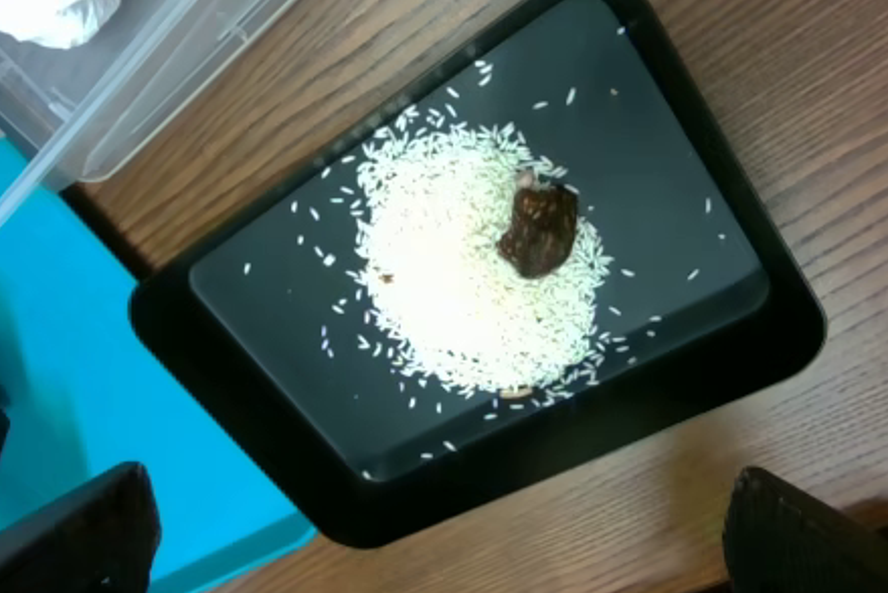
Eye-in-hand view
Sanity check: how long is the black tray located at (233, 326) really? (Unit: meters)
close to 0.274 meters
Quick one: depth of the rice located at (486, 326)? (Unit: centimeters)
Roughly 33.0 centimeters from the viewpoint.
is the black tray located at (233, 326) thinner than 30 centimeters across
yes
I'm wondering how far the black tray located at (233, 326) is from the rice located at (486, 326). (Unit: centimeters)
Straight line: 13.8 centimeters.
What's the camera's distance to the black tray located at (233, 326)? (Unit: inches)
About 14.0 inches.
